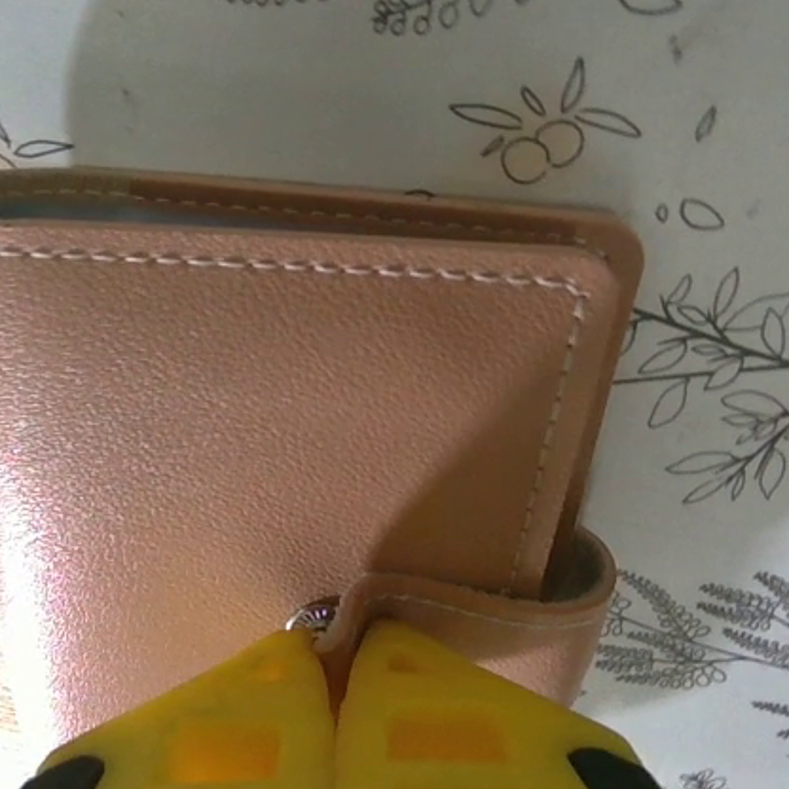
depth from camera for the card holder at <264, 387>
approximately 0.077 m
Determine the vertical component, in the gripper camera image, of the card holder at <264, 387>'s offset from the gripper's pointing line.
up: 0.039 m
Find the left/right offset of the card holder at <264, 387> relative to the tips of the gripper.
left: 0.007 m
